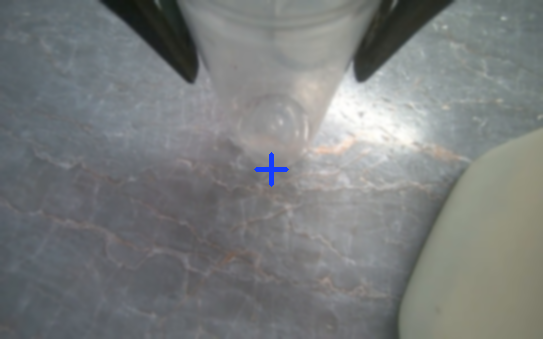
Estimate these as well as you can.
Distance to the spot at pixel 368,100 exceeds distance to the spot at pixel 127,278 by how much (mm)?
About 29 millimetres
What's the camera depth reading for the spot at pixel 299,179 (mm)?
About 146 millimetres
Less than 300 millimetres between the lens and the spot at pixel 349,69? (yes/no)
Yes
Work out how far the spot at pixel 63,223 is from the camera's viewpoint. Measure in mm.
About 139 millimetres
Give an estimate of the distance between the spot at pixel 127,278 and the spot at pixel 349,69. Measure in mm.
About 230 millimetres
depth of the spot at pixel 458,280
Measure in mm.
About 97 millimetres
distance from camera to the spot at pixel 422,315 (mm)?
About 108 millimetres
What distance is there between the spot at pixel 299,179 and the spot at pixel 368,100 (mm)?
About 88 millimetres
